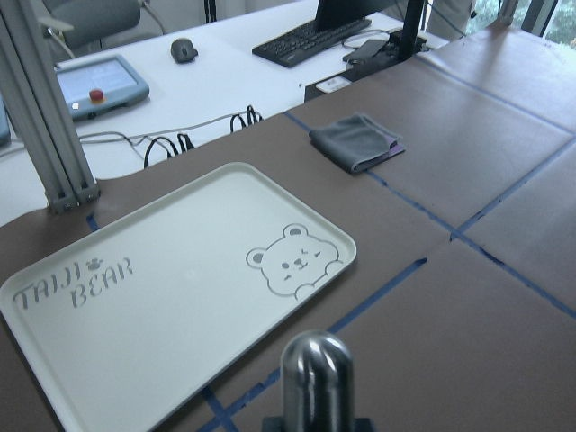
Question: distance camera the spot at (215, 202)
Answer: 625 mm.

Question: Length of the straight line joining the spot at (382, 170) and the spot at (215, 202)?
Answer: 280 mm.

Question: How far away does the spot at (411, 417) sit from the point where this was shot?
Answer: 413 mm.

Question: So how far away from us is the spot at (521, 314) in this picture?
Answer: 502 mm.

